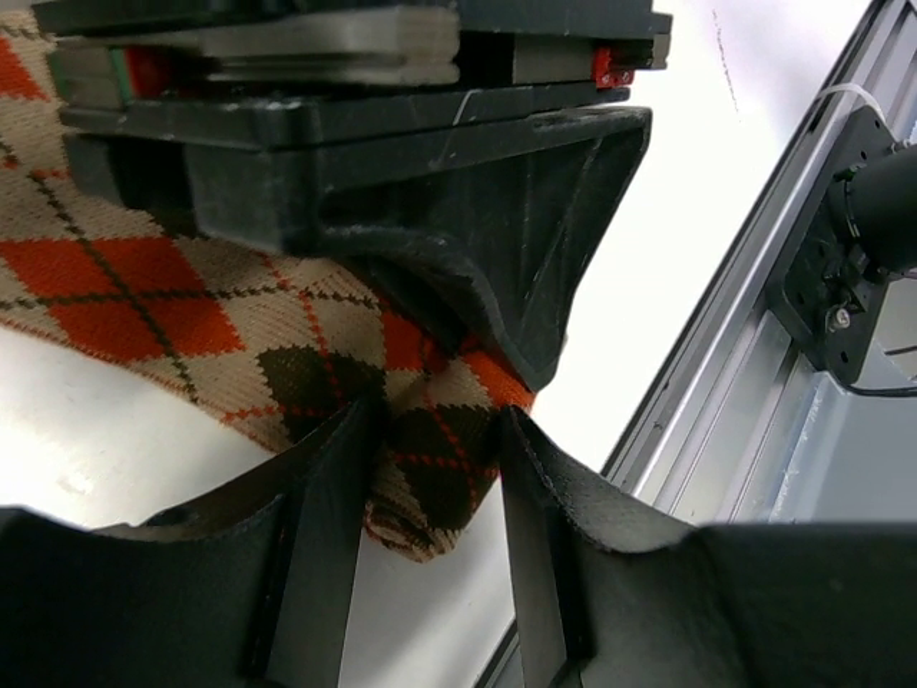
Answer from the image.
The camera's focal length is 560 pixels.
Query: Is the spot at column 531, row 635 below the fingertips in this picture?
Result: Yes.
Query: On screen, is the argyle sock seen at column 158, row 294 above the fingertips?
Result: Yes.
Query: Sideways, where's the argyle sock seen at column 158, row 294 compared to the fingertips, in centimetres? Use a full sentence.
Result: The lateral offset of the argyle sock seen at column 158, row 294 from the gripper fingertips is 7.2 cm left.
